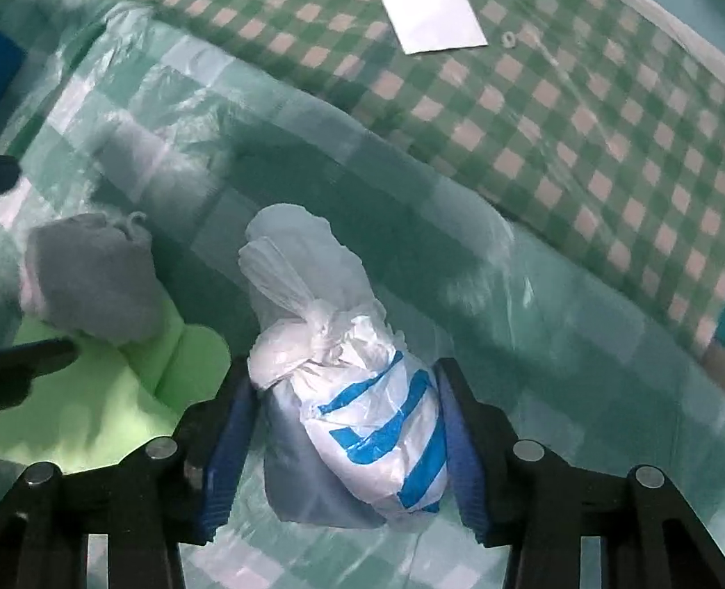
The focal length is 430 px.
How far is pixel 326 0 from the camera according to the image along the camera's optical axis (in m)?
0.52

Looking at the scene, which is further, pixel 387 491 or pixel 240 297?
pixel 240 297

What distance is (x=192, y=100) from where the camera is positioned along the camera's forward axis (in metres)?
0.16

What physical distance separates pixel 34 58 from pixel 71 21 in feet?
0.12

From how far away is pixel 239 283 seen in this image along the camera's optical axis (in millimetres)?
159

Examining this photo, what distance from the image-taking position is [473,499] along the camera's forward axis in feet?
0.25

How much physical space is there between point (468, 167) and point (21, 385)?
480mm

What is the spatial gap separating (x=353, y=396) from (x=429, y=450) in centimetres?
2.3

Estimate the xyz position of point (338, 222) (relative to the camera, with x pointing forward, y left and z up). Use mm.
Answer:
(157, 9, 26)

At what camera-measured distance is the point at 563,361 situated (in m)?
0.15

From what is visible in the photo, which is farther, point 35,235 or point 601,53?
point 601,53

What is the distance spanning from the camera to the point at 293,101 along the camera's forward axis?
15.9cm

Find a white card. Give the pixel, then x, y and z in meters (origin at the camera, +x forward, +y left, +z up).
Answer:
(429, 2), at (0.481, -0.096, 0.395)

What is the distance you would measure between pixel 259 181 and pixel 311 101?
1.53 inches

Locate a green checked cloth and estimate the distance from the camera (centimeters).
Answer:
[502, 40], 48.3 centimeters

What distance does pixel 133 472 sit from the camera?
2.67 inches

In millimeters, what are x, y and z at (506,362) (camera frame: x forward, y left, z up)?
(151, -53, -26)

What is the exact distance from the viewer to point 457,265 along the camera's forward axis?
0.15m

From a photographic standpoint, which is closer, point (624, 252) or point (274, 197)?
point (274, 197)
